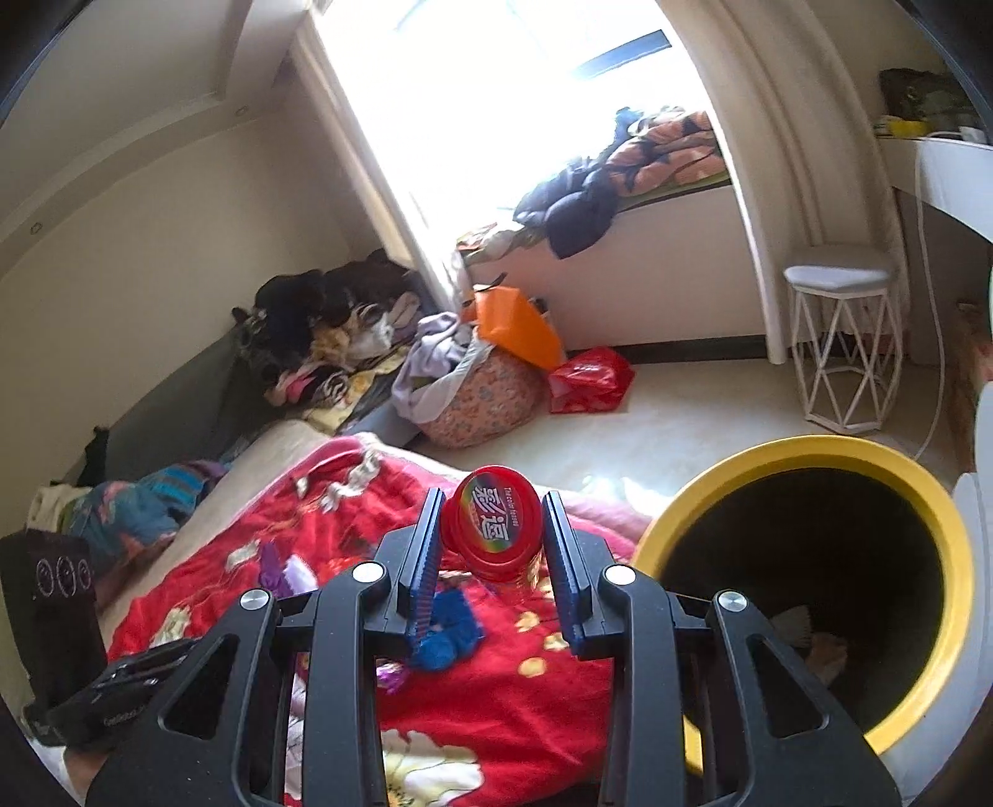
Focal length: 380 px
Input: Is the red bag at (591, 382) narrow enough to fit in the gripper, which opens to 60 centimeters? Return JSON.
Output: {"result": true}
Input: Camera directions only: what left/right, up/down and forward/back move takes the orange bag at (512, 323) to the red bag at (591, 382)? [cm] A rough figure will do. Positive means left and up and forward. Return JSON.
Output: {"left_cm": -30, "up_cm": -24, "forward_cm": -6}
